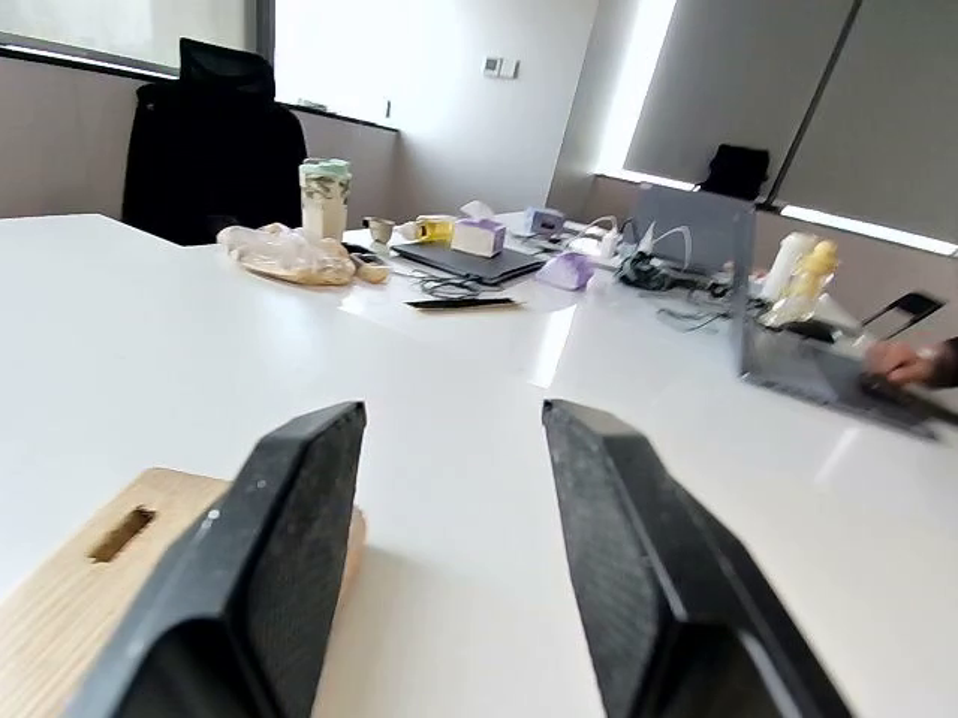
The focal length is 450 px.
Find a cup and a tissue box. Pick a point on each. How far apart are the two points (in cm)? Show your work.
Cup: at (380, 228), depth: about 85.2 cm
Tissue box: at (481, 238), depth: about 87.3 cm
Difference in the image plane: about 18.9 cm
Depth difference = 87.3 - 85.2 = 2.1 cm
Total distance = sqrt(difference in the image plane^2 + depth difference^2) = sqrt(18.9^2 + 2.1^2) = 19.0 cm
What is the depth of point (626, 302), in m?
0.798
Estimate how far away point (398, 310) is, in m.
0.605
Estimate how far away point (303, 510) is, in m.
0.067
